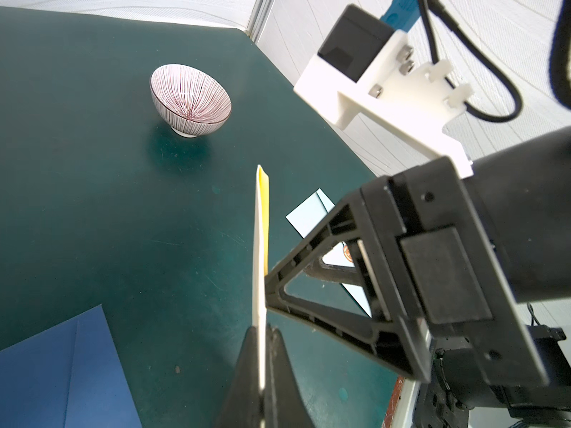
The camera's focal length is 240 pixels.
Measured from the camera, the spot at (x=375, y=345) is 11.8cm away.
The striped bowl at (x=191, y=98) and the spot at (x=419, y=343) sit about 39.4cm from each other.
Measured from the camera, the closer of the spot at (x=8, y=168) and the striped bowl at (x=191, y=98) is the spot at (x=8, y=168).
